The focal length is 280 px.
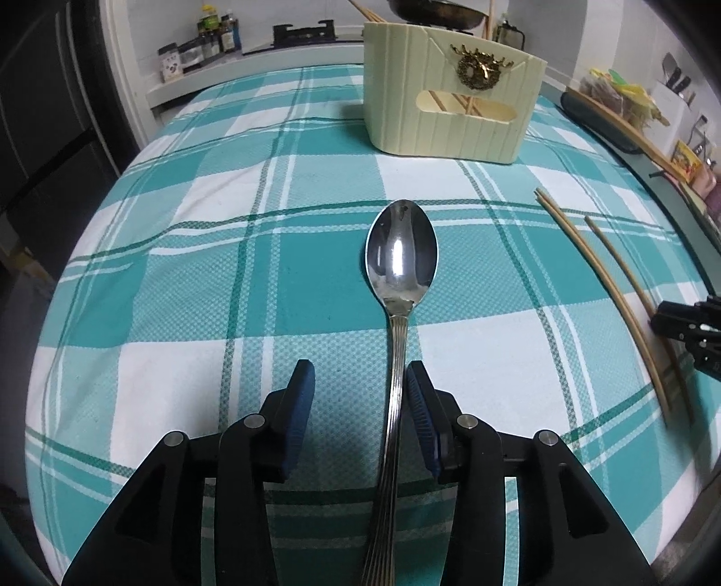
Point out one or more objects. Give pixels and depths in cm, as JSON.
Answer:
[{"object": "spoon", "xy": [399, 288], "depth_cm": 14.3}, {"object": "checked cloth", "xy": [180, 270], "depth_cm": 15.8}, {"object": "cream holder", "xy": [450, 104], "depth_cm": 18.5}]

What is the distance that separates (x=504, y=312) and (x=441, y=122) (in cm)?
17.0

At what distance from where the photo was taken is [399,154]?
227 millimetres

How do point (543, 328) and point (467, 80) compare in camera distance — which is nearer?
point (543, 328)

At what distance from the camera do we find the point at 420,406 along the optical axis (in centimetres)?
9.3

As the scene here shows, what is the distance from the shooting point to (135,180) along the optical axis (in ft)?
0.77

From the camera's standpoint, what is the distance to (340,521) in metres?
0.09

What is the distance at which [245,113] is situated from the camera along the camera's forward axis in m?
0.31

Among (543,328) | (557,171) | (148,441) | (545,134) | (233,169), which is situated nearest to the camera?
(148,441)

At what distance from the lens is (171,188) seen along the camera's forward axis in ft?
0.70

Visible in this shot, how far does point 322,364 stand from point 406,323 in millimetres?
46

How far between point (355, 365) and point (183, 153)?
0.32m

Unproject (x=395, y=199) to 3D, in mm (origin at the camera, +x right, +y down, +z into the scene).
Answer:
(27, -73, 193)

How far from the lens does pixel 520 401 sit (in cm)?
11.6

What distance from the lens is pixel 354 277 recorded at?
0.16 metres

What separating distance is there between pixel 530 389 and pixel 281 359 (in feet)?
0.42

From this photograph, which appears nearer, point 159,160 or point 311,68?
point 159,160

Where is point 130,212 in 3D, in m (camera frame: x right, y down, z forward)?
(-0.227, -0.086, 0.200)
